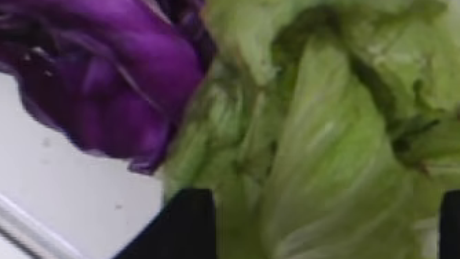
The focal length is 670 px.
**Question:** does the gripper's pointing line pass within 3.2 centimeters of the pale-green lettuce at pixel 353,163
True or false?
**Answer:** true

